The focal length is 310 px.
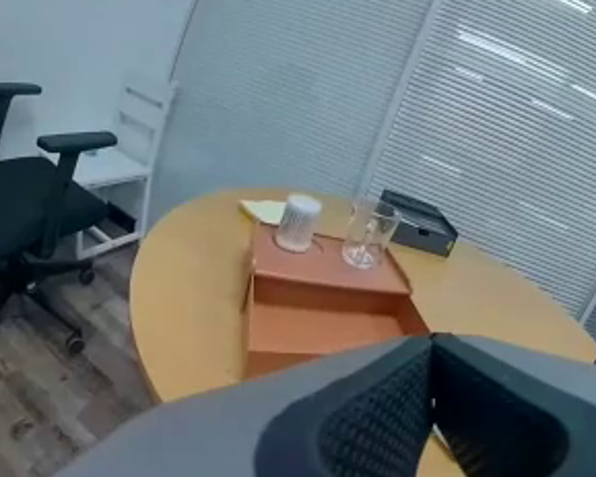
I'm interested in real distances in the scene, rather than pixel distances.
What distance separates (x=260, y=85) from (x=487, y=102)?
0.934m

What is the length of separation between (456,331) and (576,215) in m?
0.859

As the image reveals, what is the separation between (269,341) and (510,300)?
0.599m

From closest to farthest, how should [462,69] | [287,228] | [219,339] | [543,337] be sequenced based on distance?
1. [219,339]
2. [287,228]
3. [543,337]
4. [462,69]

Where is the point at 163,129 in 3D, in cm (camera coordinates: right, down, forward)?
(-69.3, -51.0, 156.3)

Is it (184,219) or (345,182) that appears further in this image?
(345,182)

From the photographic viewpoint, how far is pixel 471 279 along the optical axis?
725mm

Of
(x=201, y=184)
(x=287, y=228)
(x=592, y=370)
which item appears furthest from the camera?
(x=201, y=184)

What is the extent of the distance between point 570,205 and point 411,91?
2.521ft

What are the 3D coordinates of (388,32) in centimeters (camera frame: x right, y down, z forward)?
(29.2, -77.1, 97.4)

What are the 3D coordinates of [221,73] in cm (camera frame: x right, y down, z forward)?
(-38.2, -71.1, 134.0)

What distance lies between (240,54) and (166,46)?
43.7 cm

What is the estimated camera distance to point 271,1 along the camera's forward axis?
1147 mm

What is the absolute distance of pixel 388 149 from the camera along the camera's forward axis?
1.109 metres

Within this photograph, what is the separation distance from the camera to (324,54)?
1.110 meters

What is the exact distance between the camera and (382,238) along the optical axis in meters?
0.476

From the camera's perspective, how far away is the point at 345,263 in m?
0.506

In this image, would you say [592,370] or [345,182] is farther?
[345,182]

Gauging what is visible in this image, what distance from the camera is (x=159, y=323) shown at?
399mm

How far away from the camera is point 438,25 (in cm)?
88.4

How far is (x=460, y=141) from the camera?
978 mm

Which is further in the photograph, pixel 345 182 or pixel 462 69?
pixel 345 182

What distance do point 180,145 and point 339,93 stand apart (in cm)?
84.3
